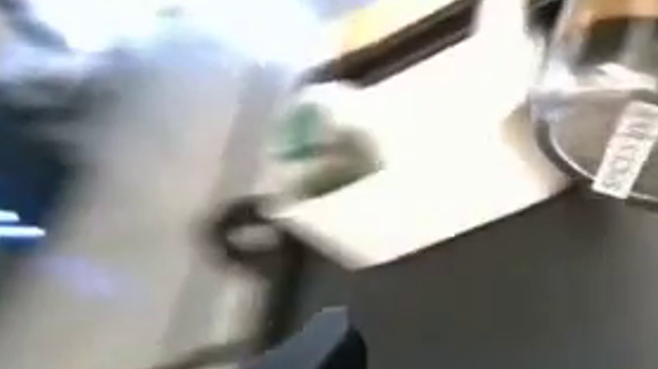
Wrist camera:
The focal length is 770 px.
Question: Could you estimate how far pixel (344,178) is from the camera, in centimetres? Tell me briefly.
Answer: Pixel (344,178) lies at roughly 52.4 centimetres from the camera.

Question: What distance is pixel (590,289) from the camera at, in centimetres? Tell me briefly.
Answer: Pixel (590,289) appears at a camera distance of 42.8 centimetres.

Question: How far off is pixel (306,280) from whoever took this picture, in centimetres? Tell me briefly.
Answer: The camera sees pixel (306,280) at a depth of 63.6 centimetres.

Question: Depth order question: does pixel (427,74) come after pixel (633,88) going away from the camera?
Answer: Yes

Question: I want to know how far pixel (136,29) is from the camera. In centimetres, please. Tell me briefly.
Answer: Relative to the camera, pixel (136,29) sits at a depth of 429.7 centimetres.

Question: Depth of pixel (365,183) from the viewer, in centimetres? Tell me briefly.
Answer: Pixel (365,183) sits 48.6 centimetres from the camera.

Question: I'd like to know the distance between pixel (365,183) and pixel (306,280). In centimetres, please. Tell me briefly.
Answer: Taking depth into account, pixel (365,183) and pixel (306,280) are 17.4 centimetres apart.

